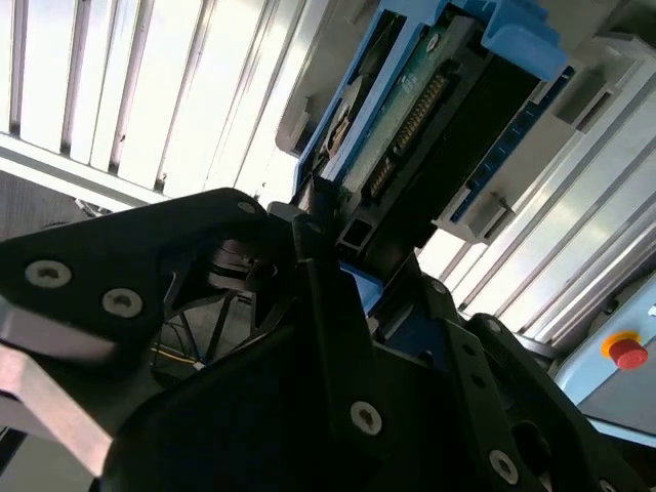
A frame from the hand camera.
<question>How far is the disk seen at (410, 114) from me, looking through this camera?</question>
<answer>Around 10.8 cm.</answer>
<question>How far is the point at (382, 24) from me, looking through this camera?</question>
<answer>Around 17.5 cm.</answer>
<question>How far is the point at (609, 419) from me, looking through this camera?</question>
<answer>Around 46.8 cm.</answer>
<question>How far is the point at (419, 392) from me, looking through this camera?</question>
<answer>Around 8.4 cm.</answer>
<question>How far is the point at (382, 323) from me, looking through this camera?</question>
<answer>Around 13.3 cm.</answer>
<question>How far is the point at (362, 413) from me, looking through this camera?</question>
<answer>Around 6.7 cm.</answer>
